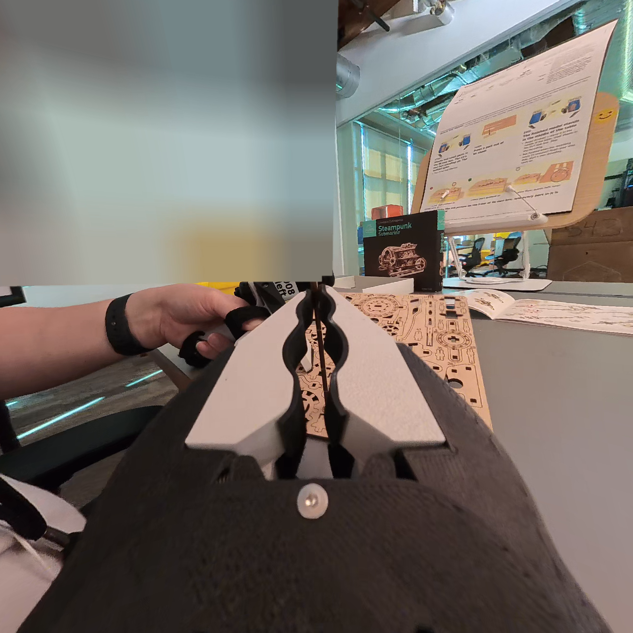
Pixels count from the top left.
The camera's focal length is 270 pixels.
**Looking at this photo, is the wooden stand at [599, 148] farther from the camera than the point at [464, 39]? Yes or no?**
no

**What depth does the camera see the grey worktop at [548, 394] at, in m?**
0.189 m

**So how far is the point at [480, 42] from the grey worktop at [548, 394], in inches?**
133.5 in

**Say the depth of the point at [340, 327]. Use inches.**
4.0 in

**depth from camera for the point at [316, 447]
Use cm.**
15.7 cm

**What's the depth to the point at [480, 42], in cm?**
226.0 cm

